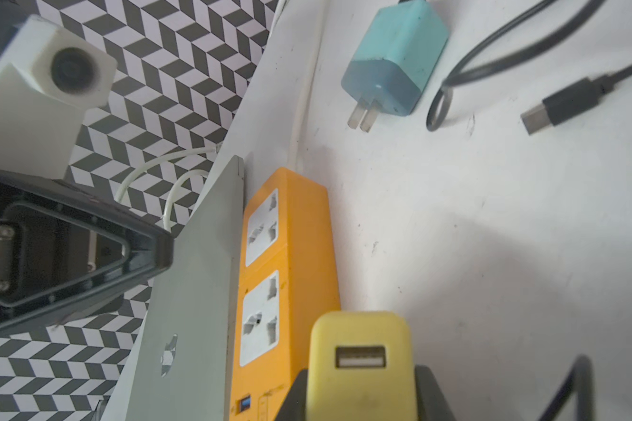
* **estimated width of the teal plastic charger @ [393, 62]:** 4 centimetres
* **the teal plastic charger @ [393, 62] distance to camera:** 15 centimetres
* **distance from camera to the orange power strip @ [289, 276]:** 14 centimetres
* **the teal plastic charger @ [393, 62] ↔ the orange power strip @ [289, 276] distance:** 10 centimetres
